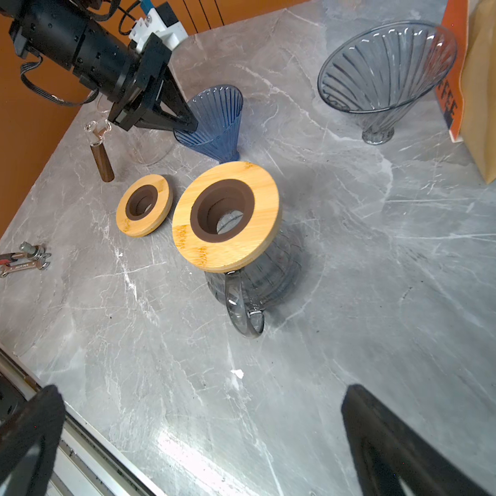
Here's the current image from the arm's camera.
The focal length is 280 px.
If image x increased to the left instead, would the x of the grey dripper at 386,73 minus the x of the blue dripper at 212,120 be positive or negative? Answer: negative
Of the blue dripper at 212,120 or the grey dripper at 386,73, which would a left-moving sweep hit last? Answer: the blue dripper
